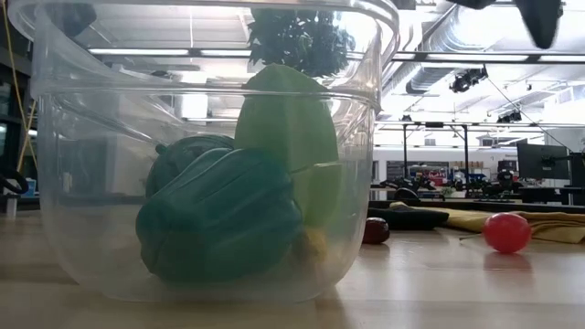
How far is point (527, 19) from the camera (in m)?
0.206
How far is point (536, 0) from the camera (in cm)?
20.3
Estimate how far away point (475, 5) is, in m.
0.279
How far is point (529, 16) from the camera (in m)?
0.204
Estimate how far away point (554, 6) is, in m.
0.208
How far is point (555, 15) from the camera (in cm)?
20.6
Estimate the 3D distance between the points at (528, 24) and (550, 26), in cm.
1.4
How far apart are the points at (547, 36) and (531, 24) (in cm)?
1.3
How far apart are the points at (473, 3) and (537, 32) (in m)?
0.100
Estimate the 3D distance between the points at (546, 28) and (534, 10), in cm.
1.5
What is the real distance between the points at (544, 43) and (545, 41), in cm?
0.1
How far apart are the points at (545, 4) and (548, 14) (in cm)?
0.8
